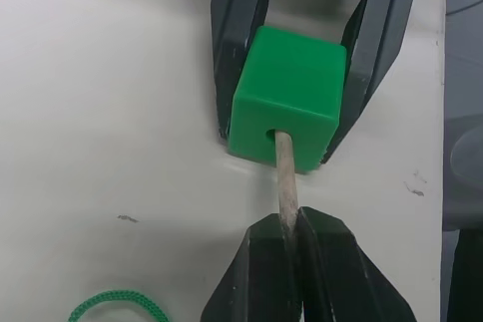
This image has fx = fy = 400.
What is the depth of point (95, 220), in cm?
11.7
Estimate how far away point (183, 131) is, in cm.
13.1
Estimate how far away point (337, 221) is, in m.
0.084
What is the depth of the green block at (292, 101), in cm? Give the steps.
True span ≈ 2.9 cm
Opposite edges: (238, 87), (339, 113)
Apparent span = √((339 - 238)² + (113 - 87)²) = 104 px
Distance from the camera = focal length · true span / apparent span = 400 · 2.9 / 104 = 11.2 cm
